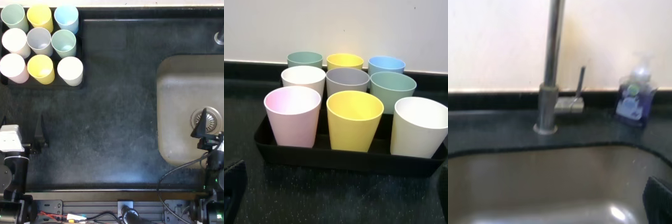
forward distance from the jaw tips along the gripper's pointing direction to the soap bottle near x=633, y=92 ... 34.4 centimeters
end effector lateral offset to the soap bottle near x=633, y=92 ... right 19.1 centimeters
